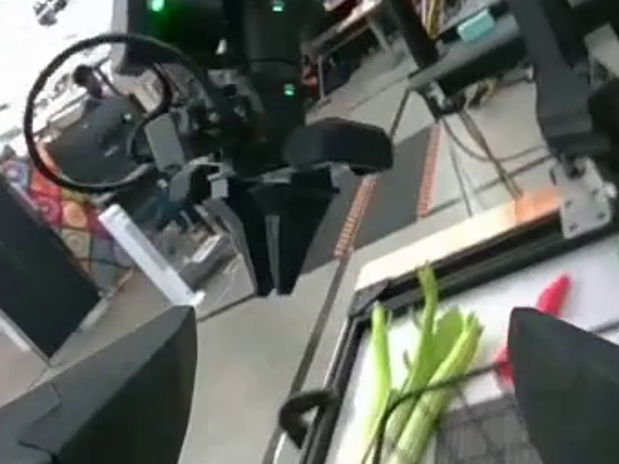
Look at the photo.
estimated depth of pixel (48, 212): 4.8m
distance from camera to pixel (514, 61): 1.0m
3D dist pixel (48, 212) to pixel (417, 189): 3.2m
